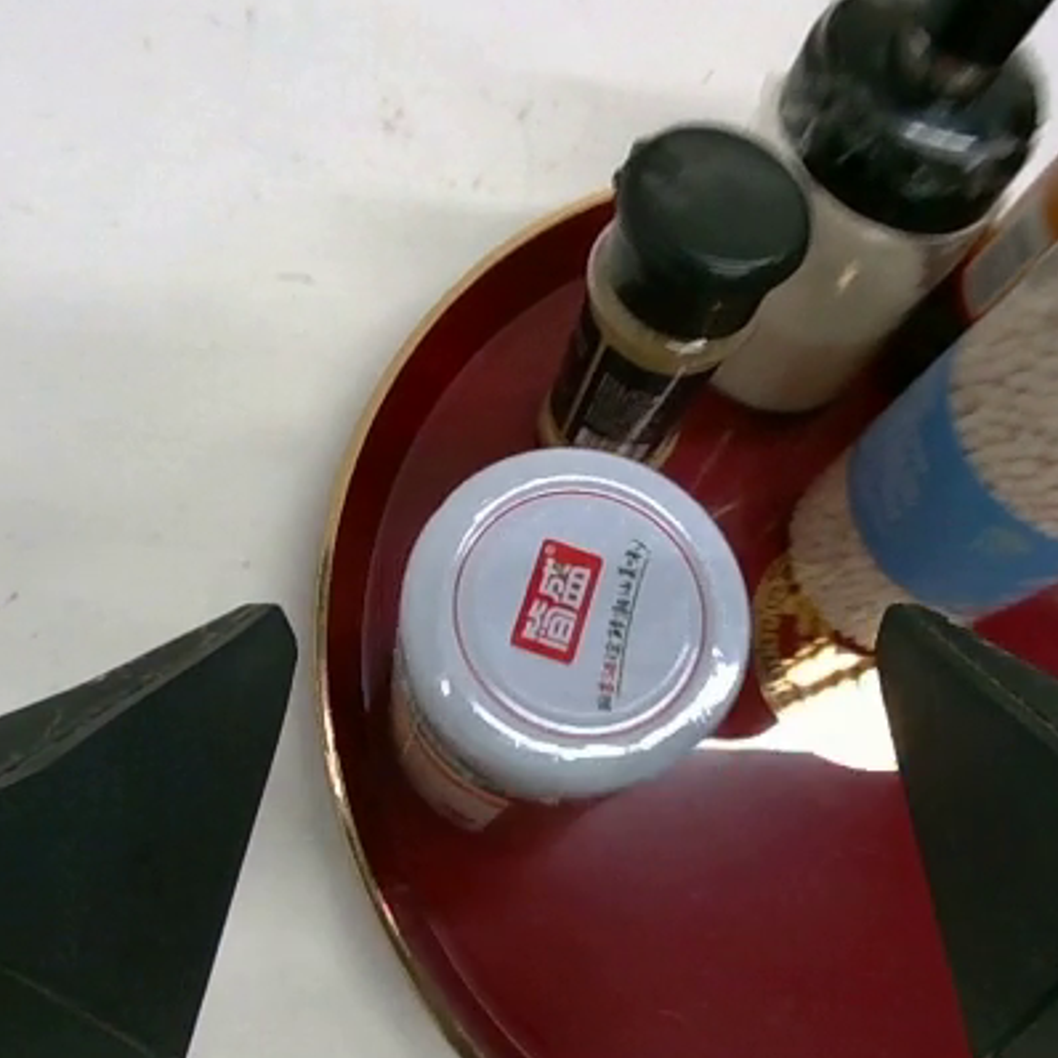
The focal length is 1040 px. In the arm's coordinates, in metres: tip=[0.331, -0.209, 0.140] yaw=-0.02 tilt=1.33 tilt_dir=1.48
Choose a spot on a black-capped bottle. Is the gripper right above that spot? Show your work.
Black-capped bottle: at (907, 102)
Going straight down, the gripper lands at: (541, 680)
Error right in the picture ≈ 0.072 m
Error up in the picture ≈ 0.127 m
Picture right, in the arm's axes = (cos(yaw), sin(yaw)) = (cos(-0.02), sin(-0.02)) = (1.000, -0.020)
Picture up, in the arm's axes = (-sin(yaw), cos(yaw)) = (0.020, 1.000)
Move = error right · picture right + error up · picture up = 0.072 · (1.000, -0.020) + 0.127 · (0.020, 1.000) = (0.075, 0.126) m
Target = tip + move = (0.331, -0.209) + (0.075, 0.126) = (0.406, -0.083) m
Length of the move = √(0.075² + 0.126²) = 0.147 m
Lined up (within 0.02 m)? 0.147 ≥ 0.02, so no
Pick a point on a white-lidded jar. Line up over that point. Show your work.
White-lidded jar: at (575, 612)
Going straight down, the gripper lands at: (541, 680)
Error right in the picture ≈ 0.006 m
Error up in the picture ≈ 0.013 m
Picture right, in the arm's axes = (cos(yaw), sin(yaw)) = (cos(-0.02), sin(-0.02)) = (1.000, -0.020)
Picture up, in the arm's axes = (-sin(yaw), cos(yaw)) = (0.020, 1.000)
Move = error right · picture right + error up · picture up = 0.006 · (1.000, -0.020) + 0.013 · (0.020, 1.000) = (0.006, 0.013) m
Target = tip + move = (0.331, -0.209) + (0.006, 0.013) = (0.337, -0.196) m
Length of the move = √(0.006² + 0.013²) = 0.014 m
Lined up before moving (within 0.02 m)? 0.014 < 0.02, so yes
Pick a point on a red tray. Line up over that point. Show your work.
Red tray: at (700, 952)
Going straight down, the gripper lands at: (541, 680)
Error right in the picture ≈ 0.062 m
Error up in the picture ≈ -0.037 m
Picture right, in the arm's axes = (cos(yaw), sin(yaw)) = (cos(-0.02), sin(-0.02)) = (1.000, -0.020)
Picture up, in the arm's axes = (-sin(yaw), cos(yaw)) = (0.020, 1.000)
Move = error right · picture right + error up · picture up = 0.062 · (1.000, -0.020) + (-0.037) · (0.020, 1.000) = (0.061, -0.038) m
Target = tip + move = (0.331, -0.209) + (0.061, -0.038) = (0.392, -0.247) m
Length of the move = √(0.061² + (-0.038)²) = 0.072 m
Lined up before moving (within 0.02 m)? 0.072 ≥ 0.02, so no
